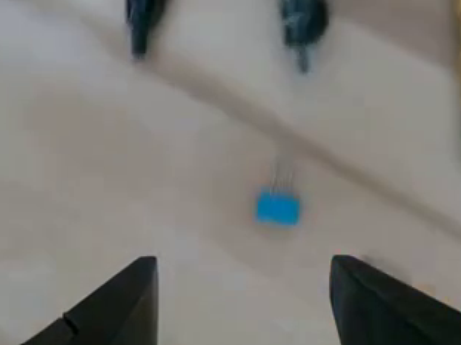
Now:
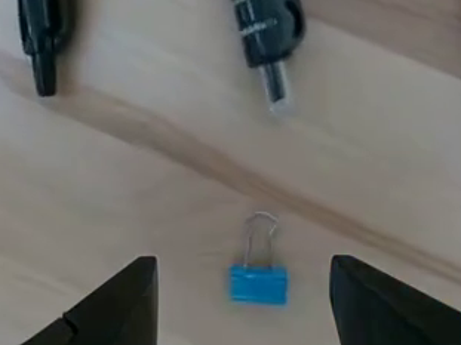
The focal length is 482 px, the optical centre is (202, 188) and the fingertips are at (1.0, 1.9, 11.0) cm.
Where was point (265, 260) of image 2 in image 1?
[286, 190]
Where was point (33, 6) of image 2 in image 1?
out of view
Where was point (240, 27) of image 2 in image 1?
[283, 18]
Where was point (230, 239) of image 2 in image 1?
[258, 173]
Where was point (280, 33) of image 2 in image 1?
[310, 24]
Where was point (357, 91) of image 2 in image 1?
[364, 70]
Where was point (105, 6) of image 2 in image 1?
out of view
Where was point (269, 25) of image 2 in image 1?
[302, 18]
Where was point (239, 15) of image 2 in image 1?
[282, 9]
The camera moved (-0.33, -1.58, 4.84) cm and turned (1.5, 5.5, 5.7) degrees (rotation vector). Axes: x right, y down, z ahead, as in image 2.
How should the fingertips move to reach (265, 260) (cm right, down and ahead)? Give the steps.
Same point in image 1: (286, 190)
Lens distortion: small
Without the rotation = (286, 190) rotated by (-1.5, -5.5, -5.7) degrees = (239, 197)
Shift in y = 197 - 260 = -63 px
Pixels from centre = 197 - 188 = 9 px
Depth = (focal length * move down - pixels from centre * move ahead) / shift = (482 * (-1.58) - 9 * 4.84) / (-63) = (-761.56 - 43.56) / (-63) = -805.12 / (-63) = 12.8 cm
Right of the camera = (x - centre x) * depth / focal length = (265 - 202) * 12.8 / 482 = 1.7 cm
Down from the camera = (y - centre y) * depth / focal length = (260 - 188) * 12.8 / 482 = 1.9 cm
Offset = (right, down, depth) - fingertips = (1.7, 1.9, 12.8) - (1.0, 1.9, 11.0) = (0.7, 0.0, 1.8) cm
If I closed now, would that point be between the fingertips? no
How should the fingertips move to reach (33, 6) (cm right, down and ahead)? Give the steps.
Same point in image 1: out of view, so can't triangulate
Depth by eye ≈ 12.3 cm
Right of the camera = (x - centre x) * depth / focal length = (33 - 202) * 12.3 / 482 = -4.3 cm
Down from the camera = (y - centre y) * depth / focal length = (6 - 188) * 12.3 / 482 = -4.6 cm
Offset = (right, down, depth) - fingertips = (-4.3, -4.6, 12.3) - (1.0, 1.9, 11.0) = (-5.3, -6.5, 1.3) cm
If I closed now, would that point be between the fingertips? no
